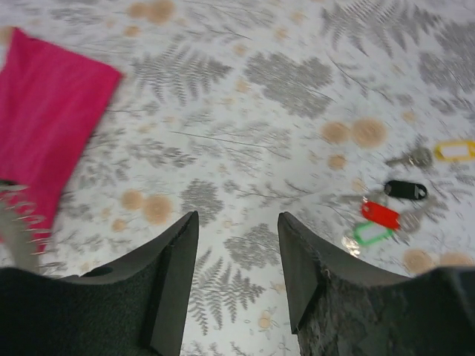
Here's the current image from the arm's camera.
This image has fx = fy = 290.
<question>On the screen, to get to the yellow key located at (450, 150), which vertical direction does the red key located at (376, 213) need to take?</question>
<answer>up</answer>
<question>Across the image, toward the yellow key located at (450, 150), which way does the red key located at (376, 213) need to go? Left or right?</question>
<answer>right</answer>
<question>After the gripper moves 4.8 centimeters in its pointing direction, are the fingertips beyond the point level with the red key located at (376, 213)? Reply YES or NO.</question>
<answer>NO</answer>
